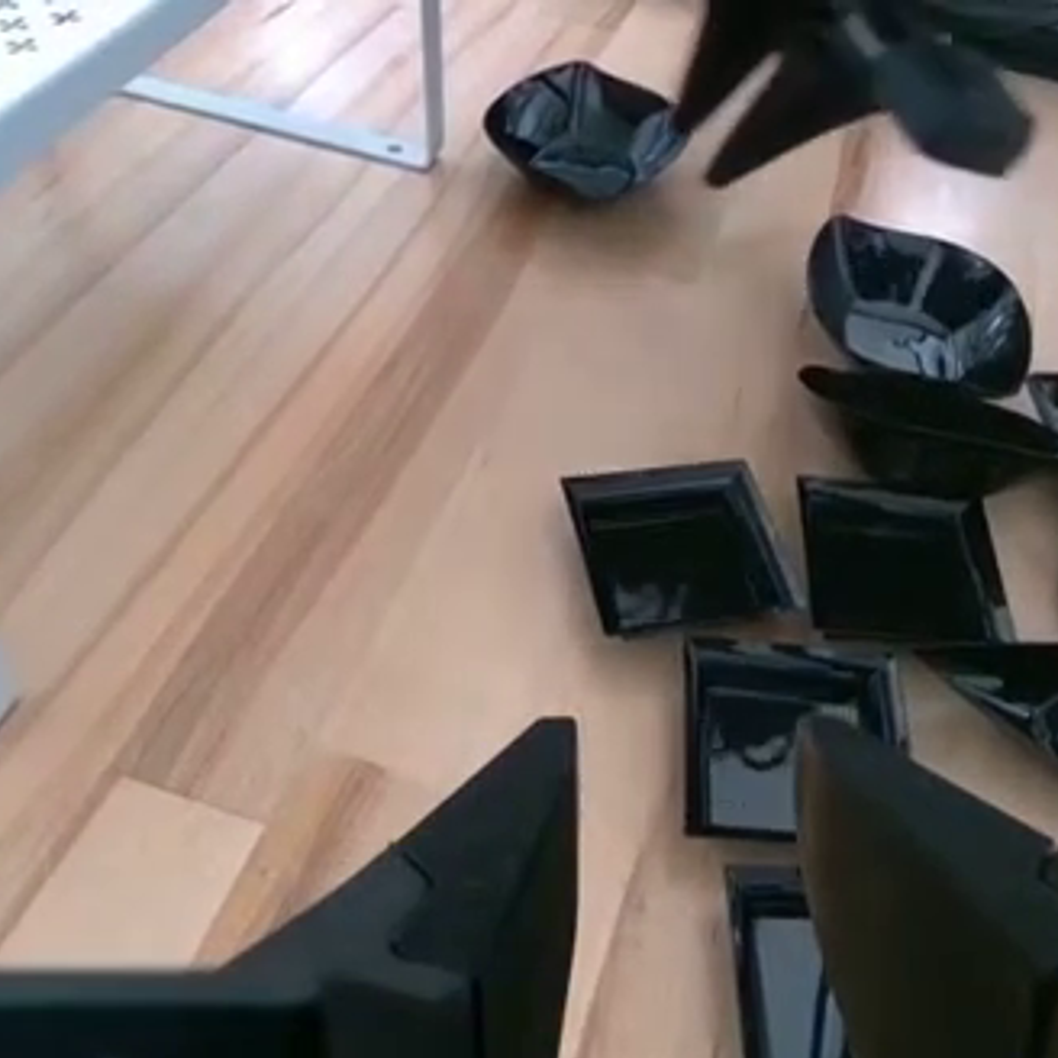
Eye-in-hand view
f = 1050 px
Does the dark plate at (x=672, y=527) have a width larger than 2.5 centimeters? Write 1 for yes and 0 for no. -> 1
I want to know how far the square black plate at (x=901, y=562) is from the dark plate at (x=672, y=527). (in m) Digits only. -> 0.073
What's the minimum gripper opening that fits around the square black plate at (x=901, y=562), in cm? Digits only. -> 6.1
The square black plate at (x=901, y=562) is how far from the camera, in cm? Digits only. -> 32.8
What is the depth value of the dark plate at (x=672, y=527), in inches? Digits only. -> 13.0
